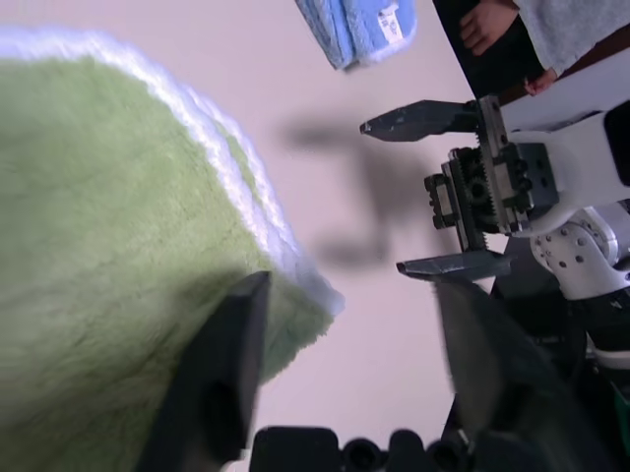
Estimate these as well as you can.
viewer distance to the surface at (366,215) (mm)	295
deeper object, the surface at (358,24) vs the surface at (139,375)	surface at (358,24)
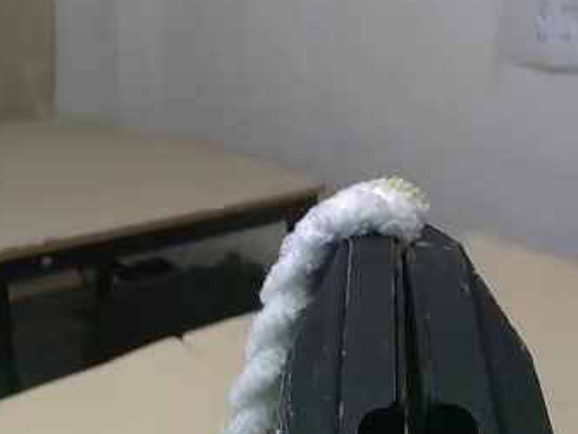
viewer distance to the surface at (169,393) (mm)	680
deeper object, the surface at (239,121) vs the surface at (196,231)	surface at (239,121)
